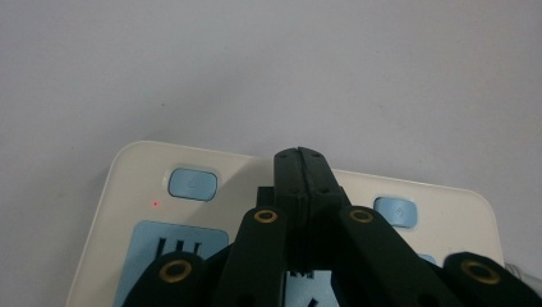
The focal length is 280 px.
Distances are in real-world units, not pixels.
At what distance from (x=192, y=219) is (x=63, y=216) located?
0.069 meters

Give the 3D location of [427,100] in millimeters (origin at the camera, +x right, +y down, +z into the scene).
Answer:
(102, -35, 180)

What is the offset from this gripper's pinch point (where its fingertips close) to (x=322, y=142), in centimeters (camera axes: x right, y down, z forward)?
(2.0, -1.4, 4.5)

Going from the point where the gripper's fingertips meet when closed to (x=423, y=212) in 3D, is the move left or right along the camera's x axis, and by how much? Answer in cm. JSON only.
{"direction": "right", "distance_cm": 5.8}

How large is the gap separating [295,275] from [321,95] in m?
0.114

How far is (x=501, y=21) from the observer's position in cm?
21.5

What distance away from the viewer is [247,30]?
0.583 ft

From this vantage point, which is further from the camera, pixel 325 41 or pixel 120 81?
pixel 325 41

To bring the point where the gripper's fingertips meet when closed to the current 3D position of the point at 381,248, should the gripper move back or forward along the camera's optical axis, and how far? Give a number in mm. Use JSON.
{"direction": "back", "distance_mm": 54}

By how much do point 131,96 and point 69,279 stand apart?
93 millimetres

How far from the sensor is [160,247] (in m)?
0.103

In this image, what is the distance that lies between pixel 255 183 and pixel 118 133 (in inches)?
3.18

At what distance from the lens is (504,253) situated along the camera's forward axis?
15.2 cm

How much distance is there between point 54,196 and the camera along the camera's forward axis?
0.426 feet

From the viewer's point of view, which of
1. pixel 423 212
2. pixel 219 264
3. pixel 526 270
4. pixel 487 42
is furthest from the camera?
pixel 487 42

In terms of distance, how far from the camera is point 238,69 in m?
0.167

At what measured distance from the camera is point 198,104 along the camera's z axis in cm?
15.6

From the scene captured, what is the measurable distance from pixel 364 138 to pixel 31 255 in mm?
175

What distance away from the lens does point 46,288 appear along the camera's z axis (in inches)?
4.64

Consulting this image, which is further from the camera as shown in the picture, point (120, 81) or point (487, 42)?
point (487, 42)

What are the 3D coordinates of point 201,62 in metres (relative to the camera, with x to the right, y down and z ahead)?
(-0.042, -0.055, 0.165)

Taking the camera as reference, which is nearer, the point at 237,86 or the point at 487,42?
the point at 237,86

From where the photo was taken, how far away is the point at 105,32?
0.163 m

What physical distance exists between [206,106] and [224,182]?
0.058 metres

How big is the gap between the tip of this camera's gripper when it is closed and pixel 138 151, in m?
0.065

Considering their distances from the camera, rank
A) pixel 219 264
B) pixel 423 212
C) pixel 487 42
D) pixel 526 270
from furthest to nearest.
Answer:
pixel 487 42 > pixel 526 270 > pixel 423 212 > pixel 219 264

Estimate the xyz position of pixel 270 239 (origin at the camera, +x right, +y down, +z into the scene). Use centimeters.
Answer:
(0.0, 2.0, 6.4)
